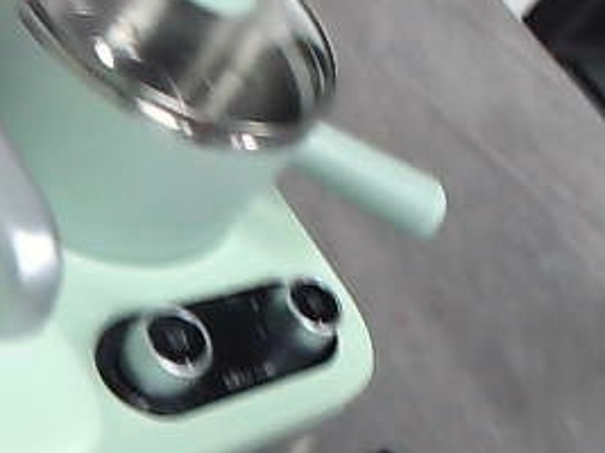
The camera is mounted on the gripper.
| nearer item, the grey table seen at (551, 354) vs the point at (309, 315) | The point at (309, 315). |
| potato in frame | N. |
